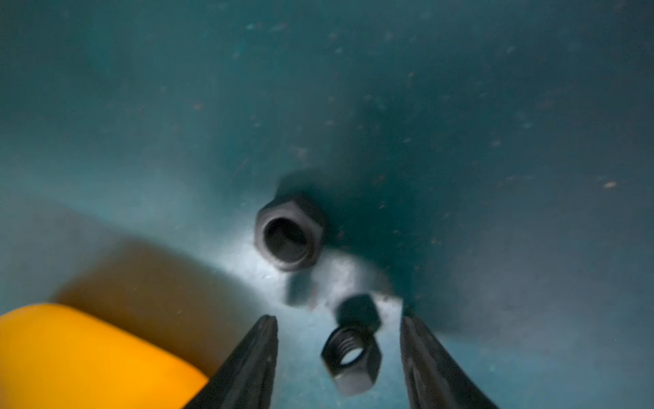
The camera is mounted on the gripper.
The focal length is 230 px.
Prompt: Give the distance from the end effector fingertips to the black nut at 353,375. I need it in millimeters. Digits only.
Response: 16

